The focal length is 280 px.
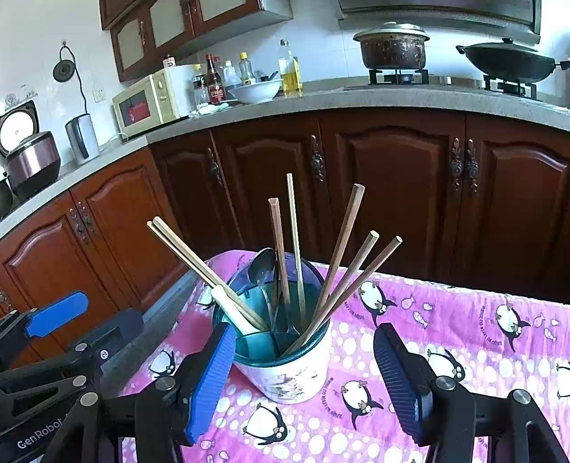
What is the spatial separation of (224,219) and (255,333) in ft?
2.834

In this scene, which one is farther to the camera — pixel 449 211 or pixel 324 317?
pixel 449 211

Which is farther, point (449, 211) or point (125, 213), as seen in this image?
point (125, 213)

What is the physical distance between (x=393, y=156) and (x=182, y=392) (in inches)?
29.17

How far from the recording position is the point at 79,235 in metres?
0.850

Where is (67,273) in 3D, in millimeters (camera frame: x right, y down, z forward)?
(-834, 132, 808)

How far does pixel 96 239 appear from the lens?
922 millimetres

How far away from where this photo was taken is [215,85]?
1.115 meters

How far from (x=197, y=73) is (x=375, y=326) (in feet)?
4.247

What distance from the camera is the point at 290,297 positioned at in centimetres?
29.6

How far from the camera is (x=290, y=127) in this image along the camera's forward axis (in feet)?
2.565

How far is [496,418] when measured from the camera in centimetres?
5.1

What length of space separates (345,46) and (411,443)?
1346 millimetres

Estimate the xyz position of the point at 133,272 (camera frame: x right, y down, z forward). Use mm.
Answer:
(-679, 168, 1094)

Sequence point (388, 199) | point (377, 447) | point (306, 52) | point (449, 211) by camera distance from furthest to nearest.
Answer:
point (306, 52), point (388, 199), point (449, 211), point (377, 447)

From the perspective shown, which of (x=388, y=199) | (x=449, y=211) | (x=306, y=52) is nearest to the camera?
(x=449, y=211)

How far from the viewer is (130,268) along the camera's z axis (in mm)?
1078

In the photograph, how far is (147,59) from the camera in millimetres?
1180

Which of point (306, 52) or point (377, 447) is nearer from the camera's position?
point (377, 447)

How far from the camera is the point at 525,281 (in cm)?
62.9

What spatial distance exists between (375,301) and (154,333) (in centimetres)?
112.2

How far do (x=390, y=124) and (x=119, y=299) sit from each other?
120.7cm

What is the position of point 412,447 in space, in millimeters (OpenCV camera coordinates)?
(129, 218, 197)
